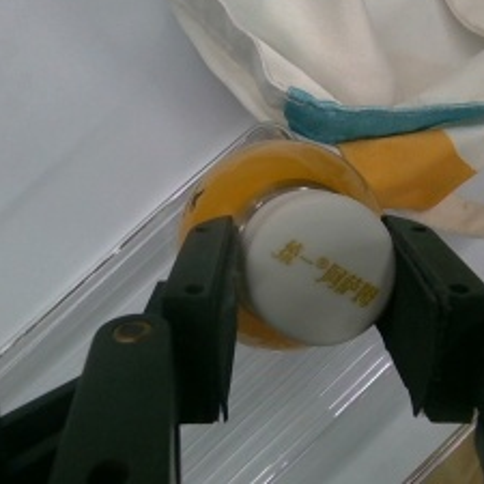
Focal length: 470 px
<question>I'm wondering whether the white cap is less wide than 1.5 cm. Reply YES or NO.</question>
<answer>NO</answer>
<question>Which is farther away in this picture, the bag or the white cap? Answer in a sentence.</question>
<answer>Of the bag and the white cap, the camera is farther from the bag.</answer>
